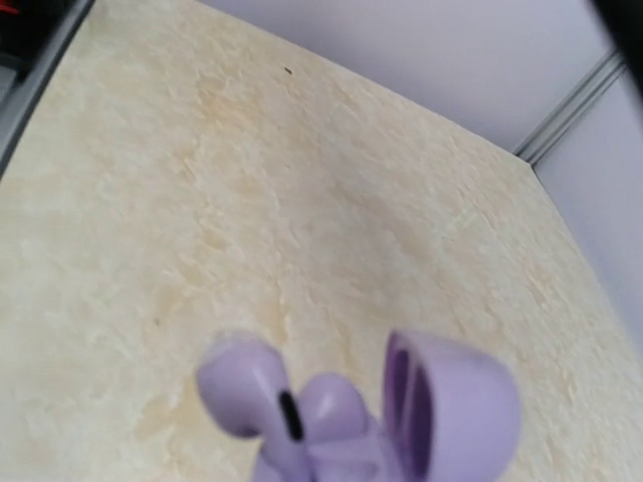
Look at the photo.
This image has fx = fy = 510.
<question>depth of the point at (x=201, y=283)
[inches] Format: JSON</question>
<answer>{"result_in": 12}</answer>
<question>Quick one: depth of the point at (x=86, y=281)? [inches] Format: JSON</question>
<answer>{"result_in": 11}</answer>
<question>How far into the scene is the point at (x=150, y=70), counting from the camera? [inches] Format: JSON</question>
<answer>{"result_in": 17}</answer>
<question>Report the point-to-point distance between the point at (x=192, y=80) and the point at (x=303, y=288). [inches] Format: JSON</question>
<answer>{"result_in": 9}</answer>
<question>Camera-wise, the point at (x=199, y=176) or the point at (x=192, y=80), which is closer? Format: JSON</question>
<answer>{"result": "point at (x=199, y=176)"}</answer>
